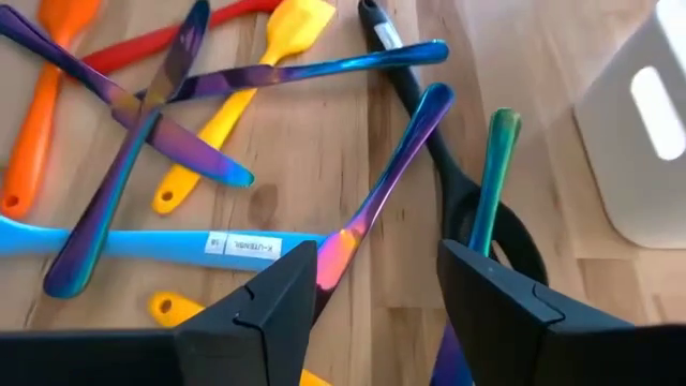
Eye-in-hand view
Prompt: For a grab at the centre of this view, which way should the robot correct to get the iridescent purple utensil near 70,272, right or left?
Response: left

Prompt: Is the iridescent purple utensil near 70,272 inside a full-height crop that spans from the image's left edge to the gripper?
Response: yes

Prompt: Which of left or right would make the claim 'the orange spatula near 72,17 isn't on the gripper's ___' a lie, judging by the camera view?
Response: left

